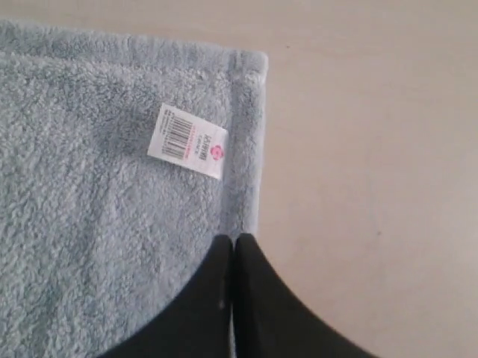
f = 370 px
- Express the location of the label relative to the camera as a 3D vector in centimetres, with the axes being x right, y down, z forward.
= -2.9, -1.2, 21.0
